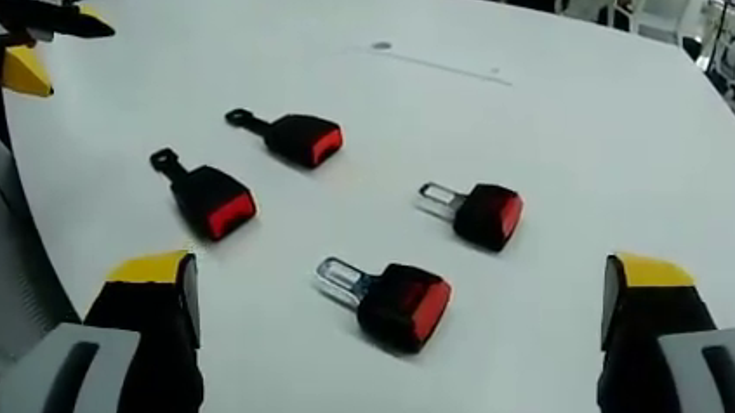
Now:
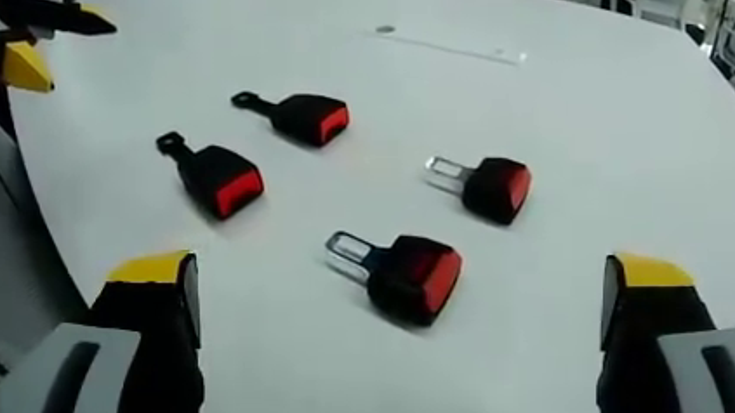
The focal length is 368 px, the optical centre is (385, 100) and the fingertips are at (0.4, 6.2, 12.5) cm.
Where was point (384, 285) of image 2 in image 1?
[374, 313]
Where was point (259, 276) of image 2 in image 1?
[252, 299]
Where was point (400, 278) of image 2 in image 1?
[389, 307]
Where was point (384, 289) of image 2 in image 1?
[374, 317]
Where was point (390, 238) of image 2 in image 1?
[380, 266]
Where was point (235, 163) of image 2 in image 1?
[228, 186]
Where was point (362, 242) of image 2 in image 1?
[352, 268]
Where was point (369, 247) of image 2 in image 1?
[359, 274]
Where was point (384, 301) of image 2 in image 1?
[374, 327]
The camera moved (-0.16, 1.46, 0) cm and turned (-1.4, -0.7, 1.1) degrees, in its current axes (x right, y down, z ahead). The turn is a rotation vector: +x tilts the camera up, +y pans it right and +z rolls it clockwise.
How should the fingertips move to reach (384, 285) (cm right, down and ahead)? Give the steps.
Match in image 1: (374, 313)
Lens distortion: too large to triangulate
Depth by eye ≈ 20.0 cm
Right of the camera ≈ 0.0 cm
Down from the camera ≈ 11.1 cm
Offset = (right, down, depth) - fingertips = (0.0, 11.1, 20.0) - (0.4, 6.2, 12.5) = (-0.4, 4.9, 7.5) cm
Between the fingers? no
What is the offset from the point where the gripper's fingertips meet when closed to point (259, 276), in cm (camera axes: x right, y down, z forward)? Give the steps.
Match in image 1: (252, 299)
Lens distortion: too large to triangulate
Depth by eye ≈ 22.6 cm
Right of the camera ≈ -8.8 cm
Down from the camera ≈ 12.5 cm
Offset = (right, down, depth) - fingertips = (-8.8, 12.5, 22.6) - (0.4, 6.2, 12.5) = (-9.2, 6.3, 10.1) cm
Between the fingers? no
